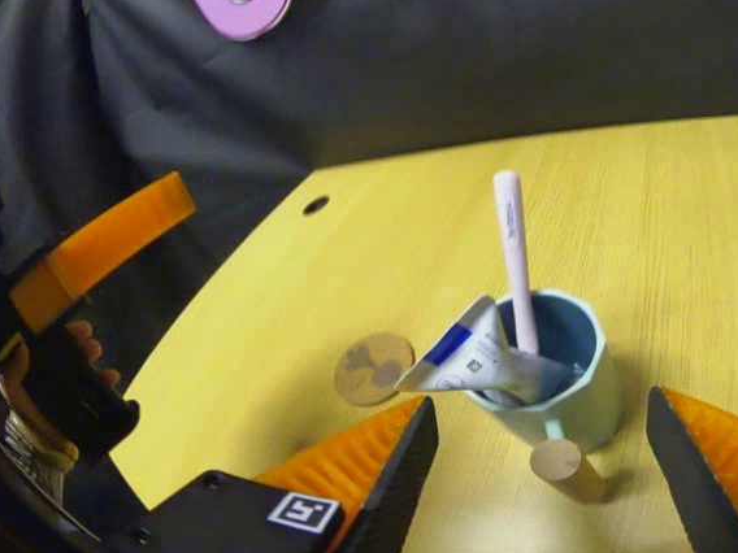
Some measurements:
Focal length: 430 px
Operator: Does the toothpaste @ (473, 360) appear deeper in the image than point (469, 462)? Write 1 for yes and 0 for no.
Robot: 0
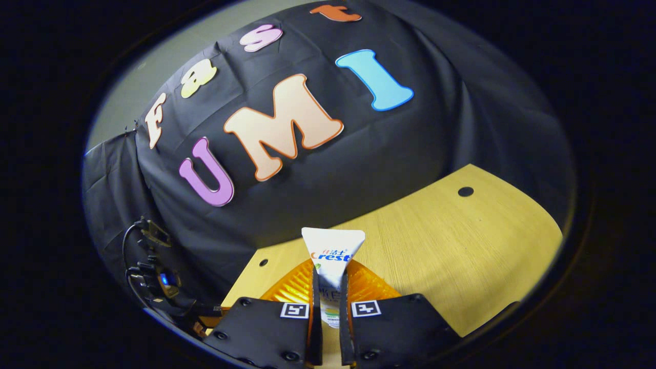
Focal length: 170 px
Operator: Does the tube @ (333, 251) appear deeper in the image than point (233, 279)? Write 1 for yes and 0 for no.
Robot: 0
